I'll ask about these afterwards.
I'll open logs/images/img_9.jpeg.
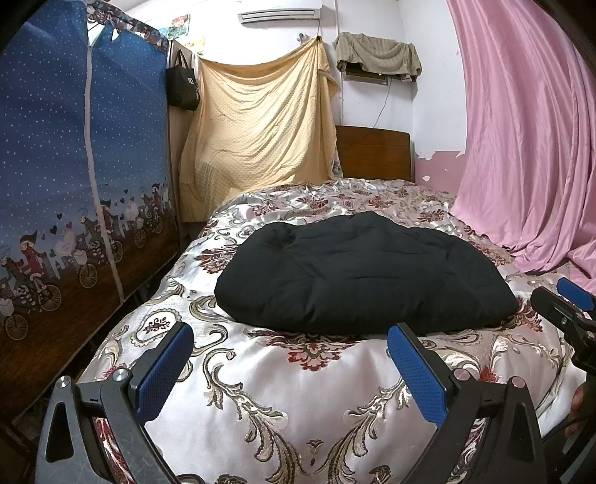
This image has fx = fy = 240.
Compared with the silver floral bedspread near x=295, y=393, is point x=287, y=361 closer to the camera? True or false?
false
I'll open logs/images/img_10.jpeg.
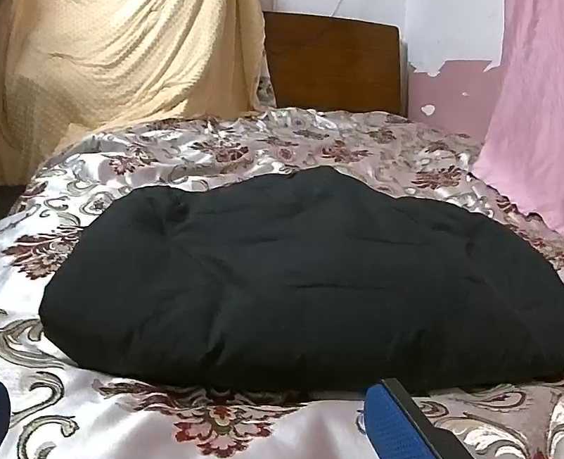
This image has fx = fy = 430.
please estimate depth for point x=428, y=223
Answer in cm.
47.2
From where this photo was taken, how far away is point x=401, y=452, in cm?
9.4
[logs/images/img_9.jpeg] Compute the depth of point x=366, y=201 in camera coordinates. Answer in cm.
114.3
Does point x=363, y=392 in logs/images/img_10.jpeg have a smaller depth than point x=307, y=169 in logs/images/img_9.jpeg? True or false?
true
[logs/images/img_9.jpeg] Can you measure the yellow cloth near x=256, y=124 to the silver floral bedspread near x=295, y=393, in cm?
174.8
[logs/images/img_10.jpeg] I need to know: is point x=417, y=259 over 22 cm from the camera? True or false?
true
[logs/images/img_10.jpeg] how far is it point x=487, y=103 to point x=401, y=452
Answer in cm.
169.7
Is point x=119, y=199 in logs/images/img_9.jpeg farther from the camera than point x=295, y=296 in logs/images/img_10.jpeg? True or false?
true
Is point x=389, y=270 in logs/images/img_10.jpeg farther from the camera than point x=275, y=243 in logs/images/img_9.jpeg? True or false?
false
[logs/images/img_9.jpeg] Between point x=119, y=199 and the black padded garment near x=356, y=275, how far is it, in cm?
96.5
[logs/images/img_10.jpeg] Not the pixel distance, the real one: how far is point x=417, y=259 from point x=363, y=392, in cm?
12.3
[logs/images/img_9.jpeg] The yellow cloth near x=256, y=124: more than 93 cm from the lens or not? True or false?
true
